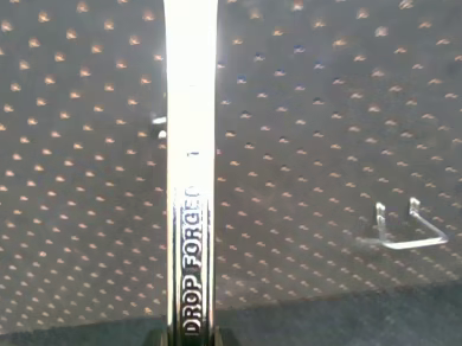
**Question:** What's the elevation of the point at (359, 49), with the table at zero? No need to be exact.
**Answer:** Approximately 0.25 meters.

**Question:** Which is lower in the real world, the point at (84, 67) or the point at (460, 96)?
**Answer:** The point at (460, 96).

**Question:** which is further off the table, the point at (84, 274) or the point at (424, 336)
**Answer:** The point at (84, 274).

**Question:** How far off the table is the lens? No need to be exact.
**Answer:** Approximately 0.38 meters.

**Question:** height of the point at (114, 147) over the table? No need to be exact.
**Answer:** Approximately 0.21 meters.

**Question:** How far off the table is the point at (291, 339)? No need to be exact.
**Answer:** Approximately 0.00 meters.

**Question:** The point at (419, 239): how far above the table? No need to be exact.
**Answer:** Approximately 0.07 meters.

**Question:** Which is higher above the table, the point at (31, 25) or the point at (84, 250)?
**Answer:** The point at (31, 25).

